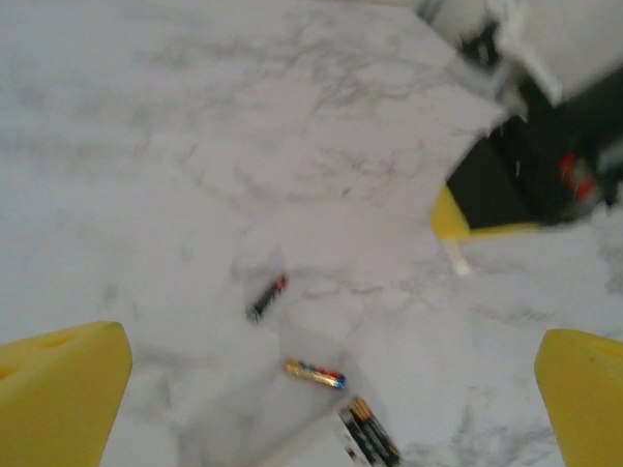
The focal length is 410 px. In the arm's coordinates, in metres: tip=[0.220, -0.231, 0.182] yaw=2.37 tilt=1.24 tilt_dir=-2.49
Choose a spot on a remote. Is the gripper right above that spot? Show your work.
Remote: pixel (304, 455)
Where the gripper would land: (209, 466)
Error right in the picture ≈ 0.049 m
Error up in the picture ≈ 0.006 m
Picture right, in the arm's axes = (cos(yaw), sin(yaw)) = (cos(2.37), sin(2.37)) = (-0.717, 0.697)
Picture up, in the arm's axes = (-sin(yaw), cos(yaw)) = (-0.697, -0.717)
Move = error right × picture right + error up × picture up = 0.049 × (-0.717, 0.697) + 0.006 × (-0.697, -0.717) = (-0.039, 0.030) m
Target = tip + move = (0.220, -0.231) + (-0.039, 0.030) = (0.181, -0.201) m
Distance to move = √((-0.039)² + 0.030²) = 0.049 m
Lined up (within 0.02 m)? 0.049 ≥ 0.02, so no
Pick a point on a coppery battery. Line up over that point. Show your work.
Coppery battery: pixel (314, 374)
Where the gripper would land: (209, 466)
Error right in the picture ≈ 0.056 m
Error up in the picture ≈ 0.056 m
Picture right, in the arm's axes = (cos(yaw), sin(yaw)) = (cos(2.37), sin(2.37)) = (-0.717, 0.697)
Picture up, in the arm's axes = (-sin(yaw), cos(yaw)) = (-0.697, -0.717)
Move = error right × picture right + error up × picture up = 0.056 × (-0.717, 0.697) + 0.056 × (-0.697, -0.717) = (-0.079, -0.001) m
Target = tip + move = (0.220, -0.231) + (-0.079, -0.001) = (0.141, -0.232) m
Distance to move = √((-0.079)² + (-0.001)²) = 0.079 m
Already lined up (within 0.02 m)? 0.079 ≥ 0.02, so no
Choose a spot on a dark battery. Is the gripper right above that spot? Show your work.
Dark battery: pixel (267, 297)
Where the gripper would land: (209, 466)
Error right in the picture ≈ 0.020 m
Error up in the picture ≈ 0.106 m
Picture right, in the arm's axes = (cos(yaw), sin(yaw)) = (cos(2.37), sin(2.37)) = (-0.717, 0.697)
Picture up, in the arm's axes = (-sin(yaw), cos(yaw)) = (-0.697, -0.717)
Move = error right × picture right + error up × picture up = 0.020 × (-0.717, 0.697) + 0.106 × (-0.697, -0.717) = (-0.088, -0.062) m
Target = tip + move = (0.220, -0.231) + (-0.088, -0.062) = (0.132, -0.293) m
Distance to move = √((-0.088)² + (-0.062)²) = 0.108 m
Lined up (within 0.02 m)? 0.108 ≥ 0.02, so no
